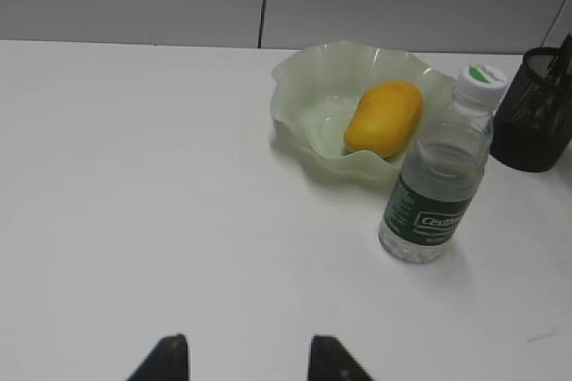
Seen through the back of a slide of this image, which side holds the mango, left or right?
left
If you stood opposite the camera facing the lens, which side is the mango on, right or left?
left
